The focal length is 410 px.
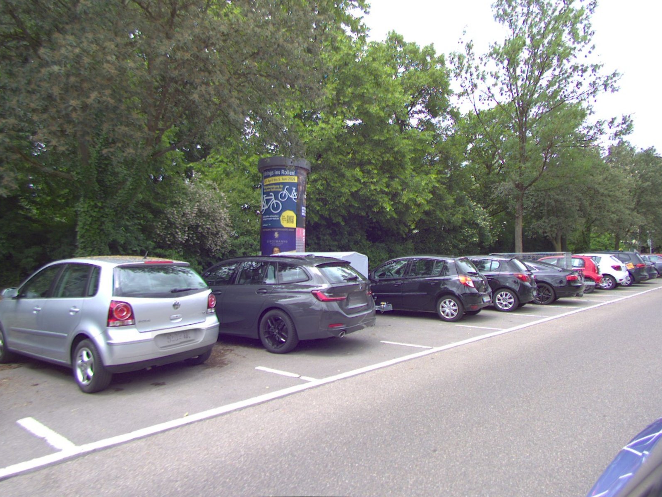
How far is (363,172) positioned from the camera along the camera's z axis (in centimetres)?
1925

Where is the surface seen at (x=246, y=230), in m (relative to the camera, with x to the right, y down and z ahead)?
(-3.89, -0.80, 18.76)

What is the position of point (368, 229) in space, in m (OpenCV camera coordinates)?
(2.24, -1.10, 24.71)

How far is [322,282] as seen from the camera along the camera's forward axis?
602 cm

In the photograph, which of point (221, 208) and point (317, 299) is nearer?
point (317, 299)

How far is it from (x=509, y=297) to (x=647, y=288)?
10.5m

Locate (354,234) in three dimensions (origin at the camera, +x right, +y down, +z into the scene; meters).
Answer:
(1.13, -0.65, 20.14)

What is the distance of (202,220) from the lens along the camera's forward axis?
1535 cm

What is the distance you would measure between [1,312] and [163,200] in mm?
10720

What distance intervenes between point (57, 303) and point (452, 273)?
760cm

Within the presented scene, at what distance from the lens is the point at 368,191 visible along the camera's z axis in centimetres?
1899

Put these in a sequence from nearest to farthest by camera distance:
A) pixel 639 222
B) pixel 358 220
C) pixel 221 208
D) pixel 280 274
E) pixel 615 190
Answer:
pixel 280 274, pixel 221 208, pixel 358 220, pixel 615 190, pixel 639 222

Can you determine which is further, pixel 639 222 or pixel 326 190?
pixel 639 222

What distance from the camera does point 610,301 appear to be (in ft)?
43.4

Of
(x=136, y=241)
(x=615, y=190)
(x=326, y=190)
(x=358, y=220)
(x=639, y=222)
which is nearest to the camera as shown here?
(x=136, y=241)

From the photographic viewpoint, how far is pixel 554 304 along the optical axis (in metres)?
12.3

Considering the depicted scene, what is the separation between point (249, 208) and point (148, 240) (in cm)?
533

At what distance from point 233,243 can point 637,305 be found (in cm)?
1365

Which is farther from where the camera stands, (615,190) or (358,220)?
(615,190)

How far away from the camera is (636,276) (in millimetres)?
19769

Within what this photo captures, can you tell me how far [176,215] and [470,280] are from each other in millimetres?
10511

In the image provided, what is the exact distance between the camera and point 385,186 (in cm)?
1893

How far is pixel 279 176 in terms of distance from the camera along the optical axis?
11.9 meters
